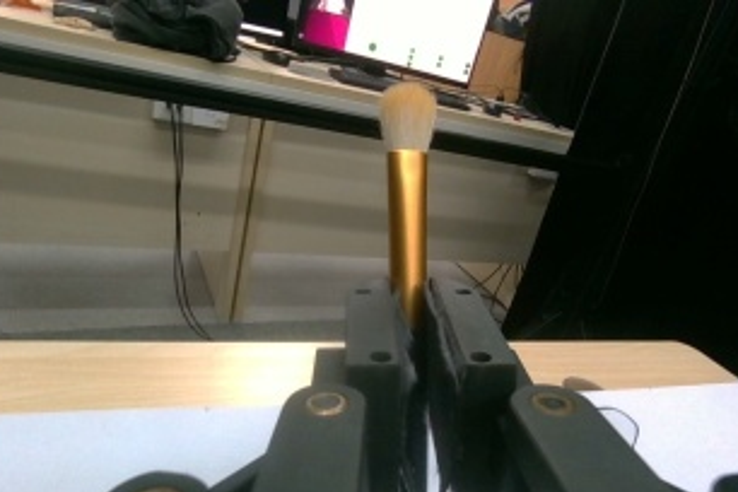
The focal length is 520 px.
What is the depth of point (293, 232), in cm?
155.6
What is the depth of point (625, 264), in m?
1.474
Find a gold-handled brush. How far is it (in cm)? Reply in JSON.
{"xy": [406, 102], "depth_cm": 9.2}
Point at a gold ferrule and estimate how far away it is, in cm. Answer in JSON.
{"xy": [406, 162], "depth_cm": 9.1}
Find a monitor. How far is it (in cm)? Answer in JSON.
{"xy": [418, 37], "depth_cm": 170.7}
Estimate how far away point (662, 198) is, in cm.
138.1
